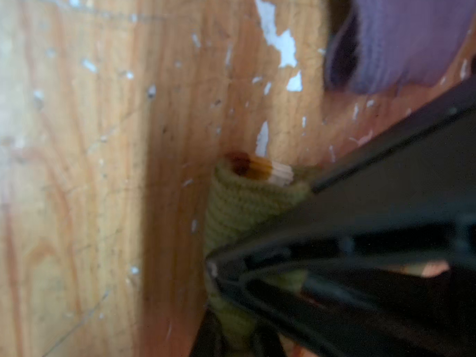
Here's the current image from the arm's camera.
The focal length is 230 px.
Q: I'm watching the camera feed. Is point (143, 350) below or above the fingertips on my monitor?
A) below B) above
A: A)
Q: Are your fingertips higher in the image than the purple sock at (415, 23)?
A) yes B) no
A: B)
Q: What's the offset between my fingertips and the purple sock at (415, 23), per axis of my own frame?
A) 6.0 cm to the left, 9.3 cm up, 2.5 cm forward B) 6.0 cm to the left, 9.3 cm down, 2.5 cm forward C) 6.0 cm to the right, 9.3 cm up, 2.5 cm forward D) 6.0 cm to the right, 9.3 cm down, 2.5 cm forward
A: C)
